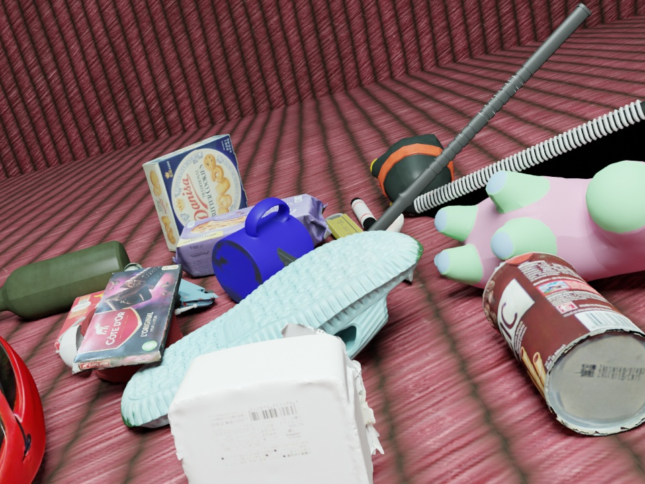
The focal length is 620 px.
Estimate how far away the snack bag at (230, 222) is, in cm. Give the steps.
Edge pixels: (173, 257), (324, 218)
True size ~ 20.4 cm
Apparent size = sqrt((324 - 173)**2 + (257 - 218)**2) = 156 px
Depth = focal length * true size / apparent size = 620 * 20.4 / 156 = 81.1 cm
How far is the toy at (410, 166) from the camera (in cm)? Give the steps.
Edge pixels: (372, 175), (442, 145)
True size ~ 10.0 cm
Apparent size = sqrt((442 - 372)**2 + (175 - 145)**2) = 76 px
Depth = focal length * true size / apparent size = 620 * 10.0 / 76 = 81.6 cm
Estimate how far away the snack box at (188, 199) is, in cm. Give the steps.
Edge pixels: (146, 162), (175, 251)
True size ~ 14.4 cm
Apparent size = sqrt((175 - 146)**2 + (251 - 162)**2) = 94 px
Depth = focal length * true size / apparent size = 620 * 14.4 / 94 = 95.0 cm
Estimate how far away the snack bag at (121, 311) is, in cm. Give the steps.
Edge pixels: (74, 369), (179, 265)
True size ~ 13.6 cm
Apparent size = sqrt((179 - 74)**2 + (369 - 265)**2) = 148 px
Depth = focal length * true size / apparent size = 620 * 13.6 / 148 = 57.0 cm
